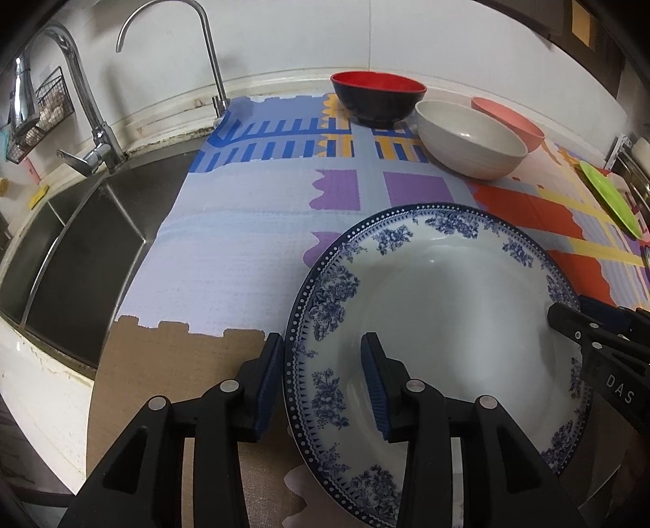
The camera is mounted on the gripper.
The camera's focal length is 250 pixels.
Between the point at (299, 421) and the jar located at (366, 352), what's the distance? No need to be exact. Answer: This photo doesn't show any jar.
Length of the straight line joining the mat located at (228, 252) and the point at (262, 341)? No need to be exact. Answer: Roughly 7 cm in a straight line.
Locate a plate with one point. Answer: (447, 325)
